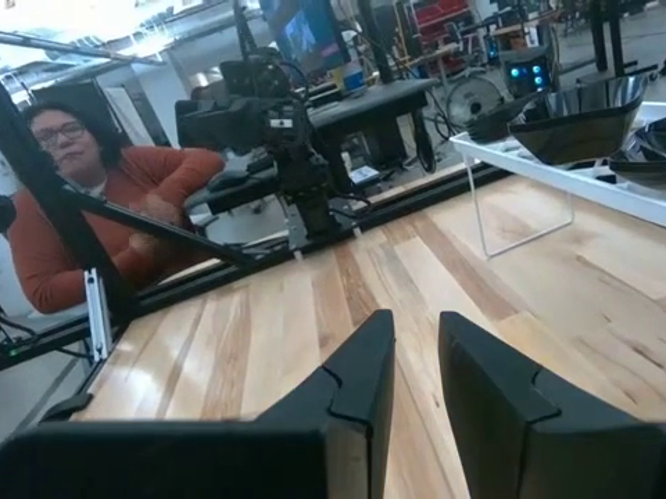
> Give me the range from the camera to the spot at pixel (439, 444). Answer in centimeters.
Roughly 33.0 centimeters.
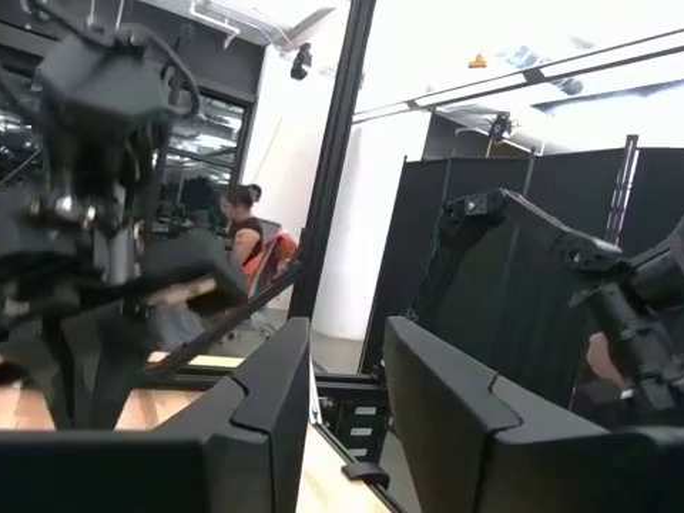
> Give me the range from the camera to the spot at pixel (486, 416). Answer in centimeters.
Roughly 6.3 centimeters.
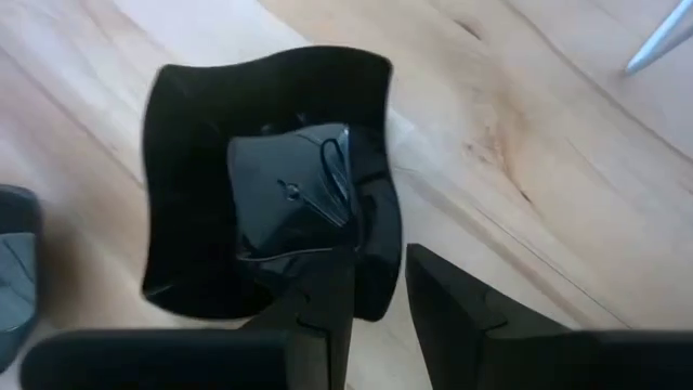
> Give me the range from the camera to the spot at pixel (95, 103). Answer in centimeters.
Roughly 18.7 centimeters.
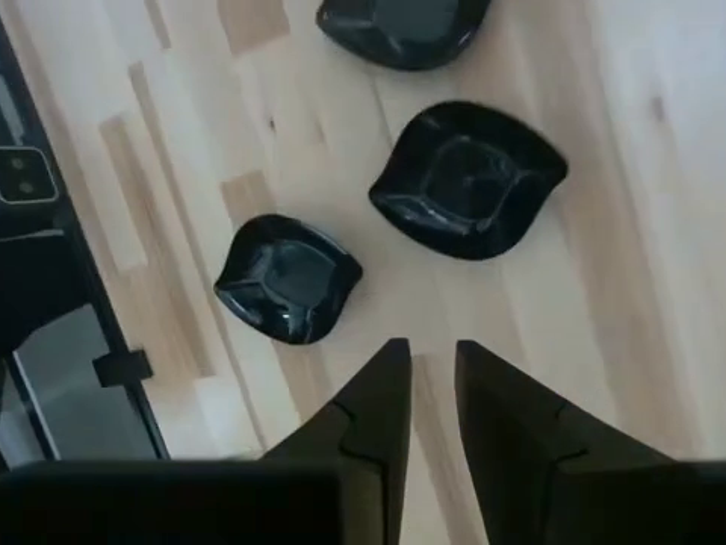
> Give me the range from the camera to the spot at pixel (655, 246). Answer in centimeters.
Roughly 26.5 centimeters.
